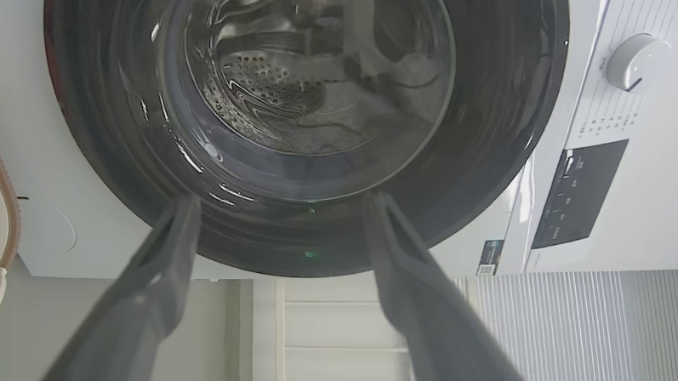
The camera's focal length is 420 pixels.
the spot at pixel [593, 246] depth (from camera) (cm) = 62.0
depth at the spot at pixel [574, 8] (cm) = 41.5
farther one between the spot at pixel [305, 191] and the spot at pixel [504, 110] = spot at pixel [305, 191]
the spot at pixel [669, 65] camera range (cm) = 46.2
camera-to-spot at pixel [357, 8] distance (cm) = 42.5
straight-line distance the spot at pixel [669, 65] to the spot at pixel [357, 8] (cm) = 33.8
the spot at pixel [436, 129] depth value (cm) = 46.1
